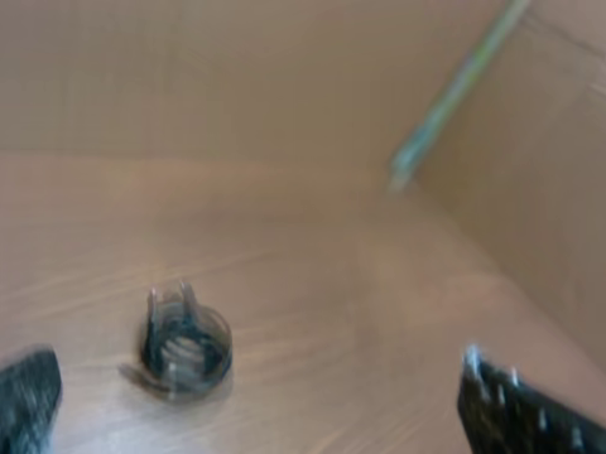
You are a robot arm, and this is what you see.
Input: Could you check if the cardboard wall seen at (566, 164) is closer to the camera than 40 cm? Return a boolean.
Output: false
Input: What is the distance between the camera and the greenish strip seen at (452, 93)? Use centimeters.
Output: The depth is 106.3 cm.
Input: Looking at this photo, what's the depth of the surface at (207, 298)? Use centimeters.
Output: Estimated at 55.7 cm.
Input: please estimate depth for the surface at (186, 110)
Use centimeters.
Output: Roughly 69.5 cm.
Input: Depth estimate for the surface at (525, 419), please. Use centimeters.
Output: Depth: 7.5 cm.
